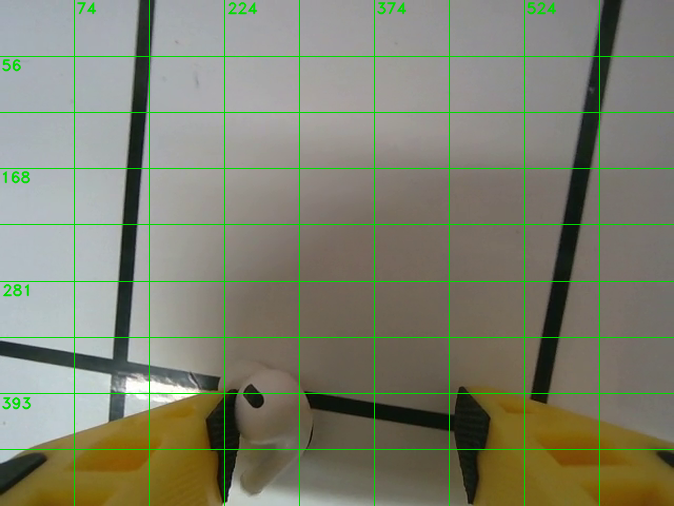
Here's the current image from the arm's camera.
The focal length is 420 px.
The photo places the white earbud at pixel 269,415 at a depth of 9 cm.
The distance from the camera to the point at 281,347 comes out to 10 cm.
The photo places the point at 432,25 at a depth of 9 cm.
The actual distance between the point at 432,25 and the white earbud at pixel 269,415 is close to 9 cm.
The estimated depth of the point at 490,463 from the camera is 7 cm.
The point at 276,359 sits 10 cm from the camera.
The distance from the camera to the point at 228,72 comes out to 9 cm.
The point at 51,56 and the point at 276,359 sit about 9 cm from each other.
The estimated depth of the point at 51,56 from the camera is 10 cm.
